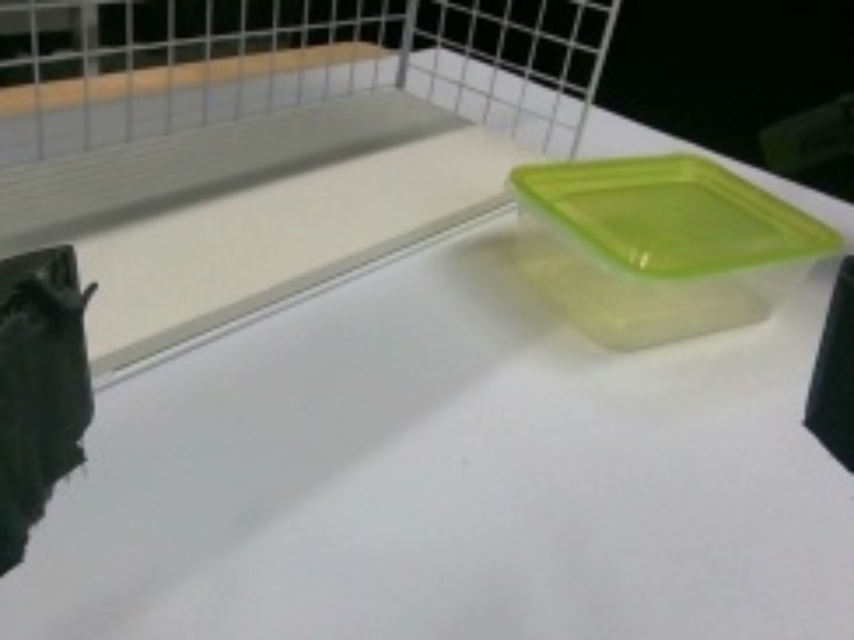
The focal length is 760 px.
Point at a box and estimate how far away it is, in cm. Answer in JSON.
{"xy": [663, 250], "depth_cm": 33.0}
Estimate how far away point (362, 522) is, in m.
0.242
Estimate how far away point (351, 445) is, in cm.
27.0
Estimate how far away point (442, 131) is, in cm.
51.1
